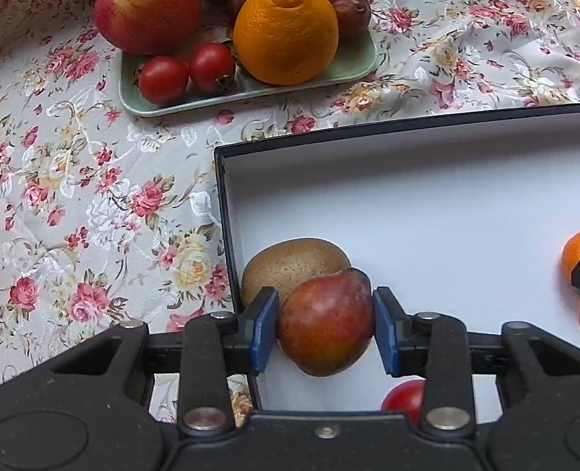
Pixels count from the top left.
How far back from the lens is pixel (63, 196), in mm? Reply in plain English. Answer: 254 mm.
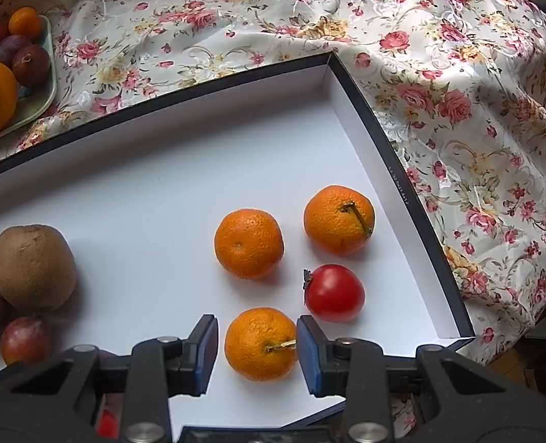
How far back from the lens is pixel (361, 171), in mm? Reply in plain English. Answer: 269 mm.
